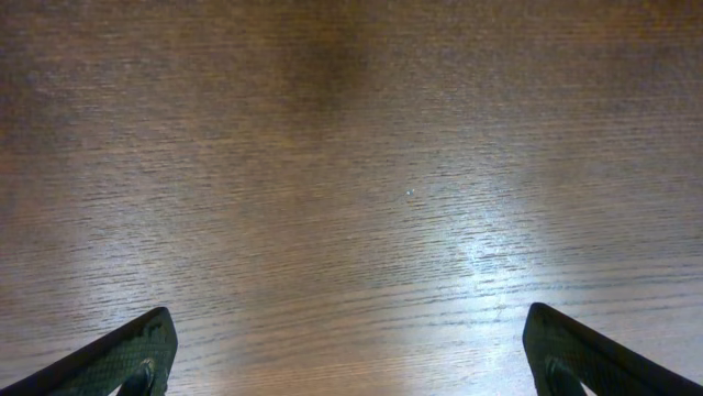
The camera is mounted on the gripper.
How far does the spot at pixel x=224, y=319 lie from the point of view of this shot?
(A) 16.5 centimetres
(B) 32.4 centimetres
(A) 16.5 centimetres

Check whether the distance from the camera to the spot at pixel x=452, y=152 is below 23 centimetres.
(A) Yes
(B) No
(A) Yes

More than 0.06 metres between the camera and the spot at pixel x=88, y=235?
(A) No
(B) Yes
(B) Yes

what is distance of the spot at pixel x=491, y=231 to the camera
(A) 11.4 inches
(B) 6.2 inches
(B) 6.2 inches

